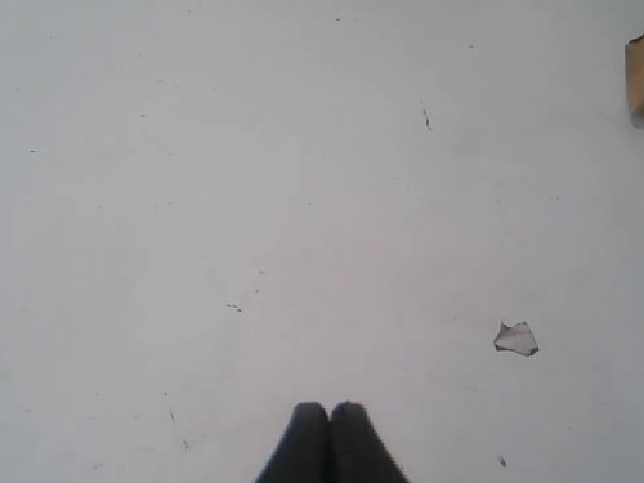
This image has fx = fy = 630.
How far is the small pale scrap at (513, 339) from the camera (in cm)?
29.9
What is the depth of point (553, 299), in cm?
33.4
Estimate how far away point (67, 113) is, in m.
0.476
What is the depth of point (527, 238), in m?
0.371
